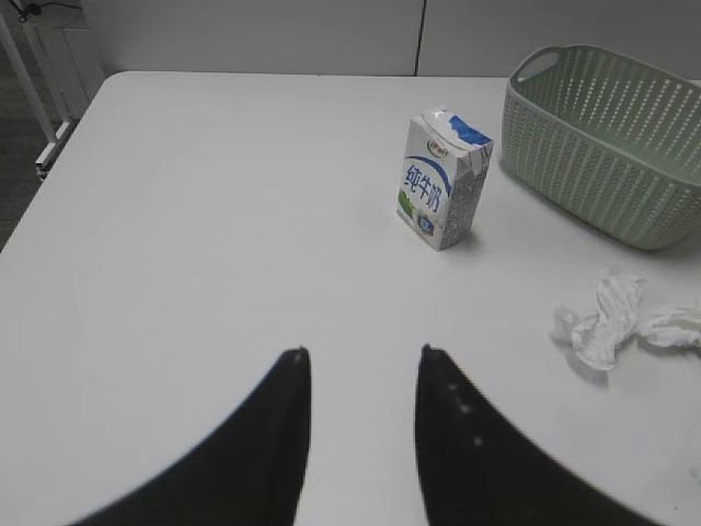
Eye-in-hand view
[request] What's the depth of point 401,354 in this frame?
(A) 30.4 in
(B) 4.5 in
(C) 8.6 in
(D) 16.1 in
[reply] D
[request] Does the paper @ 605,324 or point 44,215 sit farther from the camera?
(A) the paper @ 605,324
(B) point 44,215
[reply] B
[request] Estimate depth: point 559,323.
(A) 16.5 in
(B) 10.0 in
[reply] A
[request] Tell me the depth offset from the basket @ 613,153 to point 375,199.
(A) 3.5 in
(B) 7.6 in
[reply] A
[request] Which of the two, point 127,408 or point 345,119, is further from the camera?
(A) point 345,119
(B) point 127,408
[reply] A
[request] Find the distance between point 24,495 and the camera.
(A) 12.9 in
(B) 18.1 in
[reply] A
